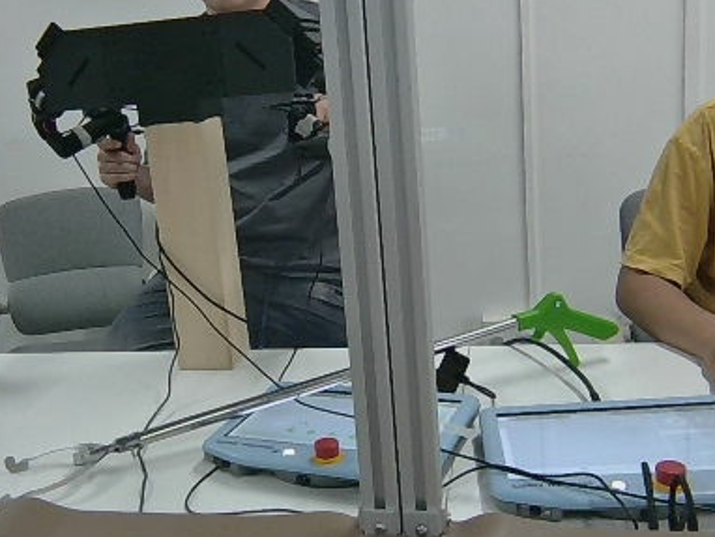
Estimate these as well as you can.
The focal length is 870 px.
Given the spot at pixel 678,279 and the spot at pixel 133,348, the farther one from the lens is the spot at pixel 133,348.
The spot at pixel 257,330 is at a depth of 1.66 meters.
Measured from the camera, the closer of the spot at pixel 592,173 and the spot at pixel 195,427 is the spot at pixel 195,427.
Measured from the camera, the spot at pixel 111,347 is 1.59 meters away.
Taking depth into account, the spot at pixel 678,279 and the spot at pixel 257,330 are 0.76 meters apart.
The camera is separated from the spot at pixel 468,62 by 2.44 meters.
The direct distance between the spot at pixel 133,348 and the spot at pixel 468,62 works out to 1.34 meters.
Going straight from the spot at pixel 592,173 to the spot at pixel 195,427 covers 1.71 meters.
